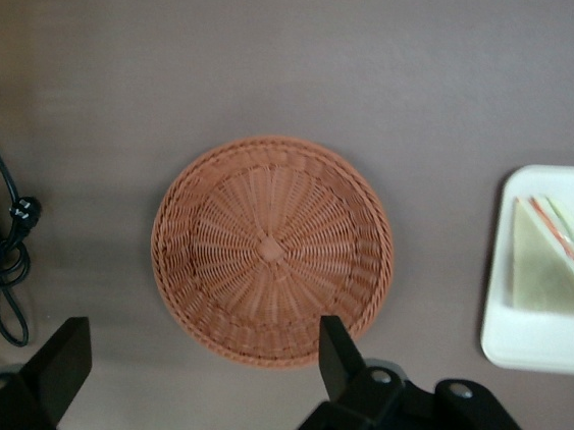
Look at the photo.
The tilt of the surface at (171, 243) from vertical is 33°.
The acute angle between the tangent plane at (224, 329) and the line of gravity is 35°.
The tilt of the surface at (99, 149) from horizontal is 0°.
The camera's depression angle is 77°.
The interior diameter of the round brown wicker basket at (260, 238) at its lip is 27.2 centimetres.
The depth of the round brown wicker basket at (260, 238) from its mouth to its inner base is 4.0 centimetres.
